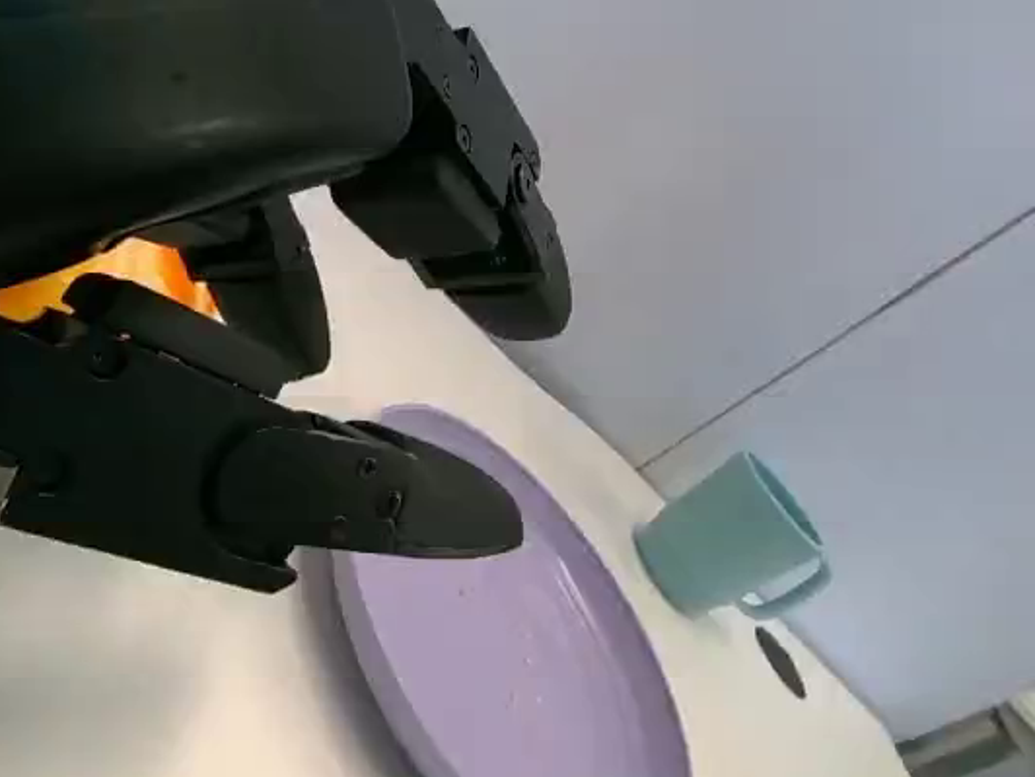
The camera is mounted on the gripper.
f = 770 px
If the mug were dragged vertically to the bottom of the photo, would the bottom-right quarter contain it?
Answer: yes
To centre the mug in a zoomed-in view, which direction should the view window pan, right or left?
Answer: right
